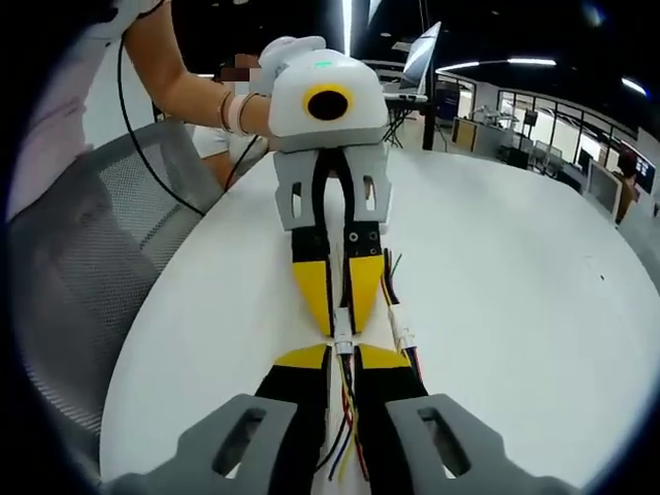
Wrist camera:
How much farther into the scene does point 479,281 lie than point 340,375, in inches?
~1.9 in
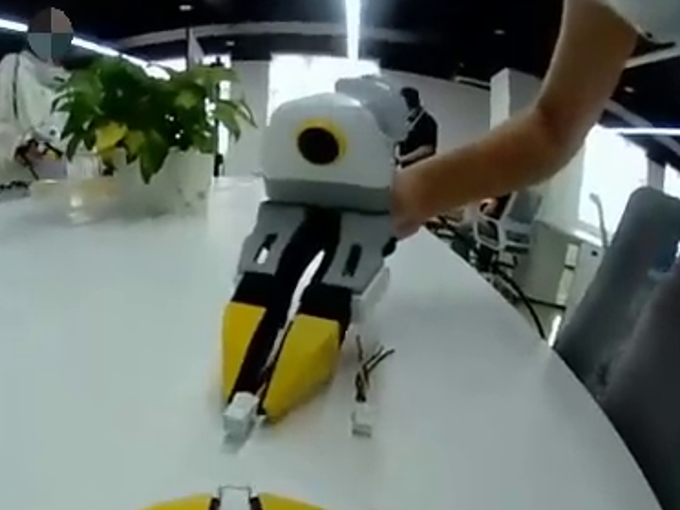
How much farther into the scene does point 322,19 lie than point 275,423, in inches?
~153.5 in
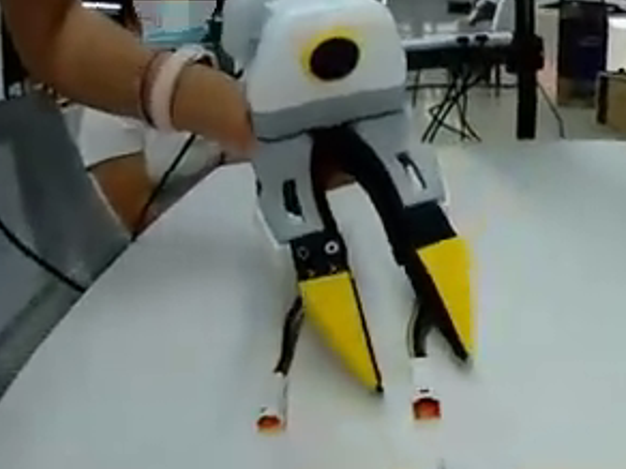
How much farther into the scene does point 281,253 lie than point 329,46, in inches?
~5.3 in
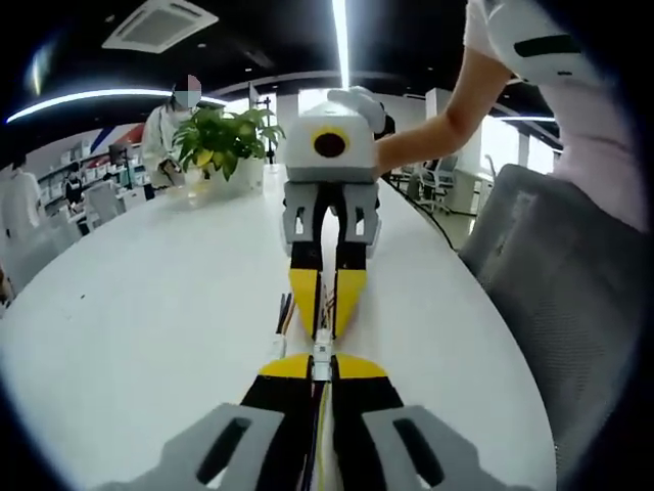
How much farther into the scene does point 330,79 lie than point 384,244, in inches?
~131.3 in
